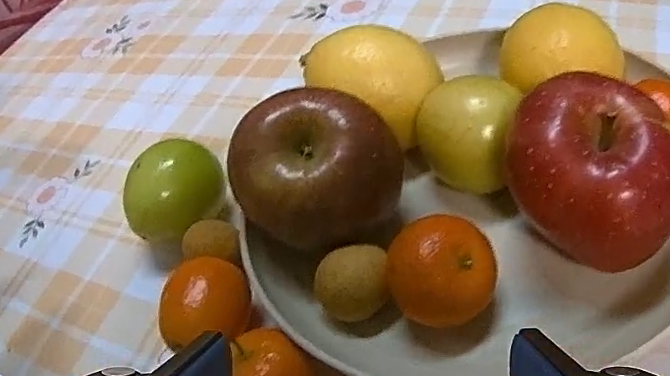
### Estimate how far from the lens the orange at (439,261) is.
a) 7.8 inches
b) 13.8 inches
a

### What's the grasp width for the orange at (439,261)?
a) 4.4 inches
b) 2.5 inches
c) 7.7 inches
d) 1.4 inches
d

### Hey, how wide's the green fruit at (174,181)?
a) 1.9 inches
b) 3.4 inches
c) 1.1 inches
a

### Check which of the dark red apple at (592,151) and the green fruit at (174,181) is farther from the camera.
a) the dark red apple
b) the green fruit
b

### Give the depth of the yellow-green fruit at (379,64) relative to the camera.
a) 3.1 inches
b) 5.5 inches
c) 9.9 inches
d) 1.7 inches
c

